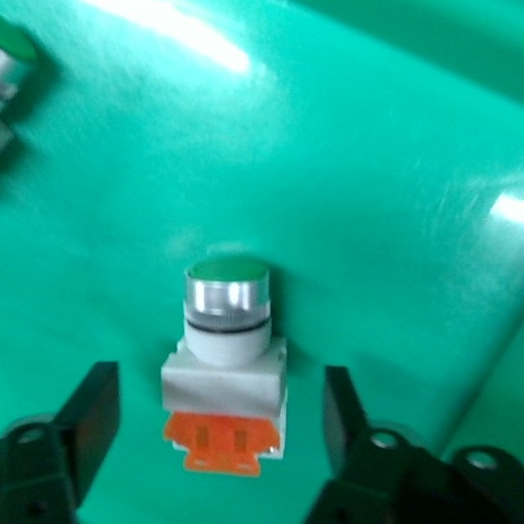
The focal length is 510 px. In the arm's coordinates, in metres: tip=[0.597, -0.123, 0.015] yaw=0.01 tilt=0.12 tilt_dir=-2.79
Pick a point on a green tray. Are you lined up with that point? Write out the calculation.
Green tray: pixel (269, 82)
Spot straight below the gripper: (220, 407)
Gap right in the image ≈ 0.017 m
Gap up in the image ≈ 0.105 m
Image right, in the arm's axes = (cos(yaw), sin(yaw)) = (cos(0.01), sin(0.01)) = (1.000, 0.010)
Image up, in the arm's axes = (-sin(yaw), cos(yaw)) = (-0.010, 1.000)
Move = gap right · image right + gap up · image up = 0.017 · (1.000, 0.010) + 0.105 · (-0.010, 1.000) = (0.016, 0.105) m
New position = tip + move = (0.597, -0.123) + (0.016, 0.105) = (0.613, -0.018) m
Distance to move = √(0.016² + 0.105²) = 0.106 m
Lined up (within 0.02 m)? 0.106 ≥ 0.02, so no
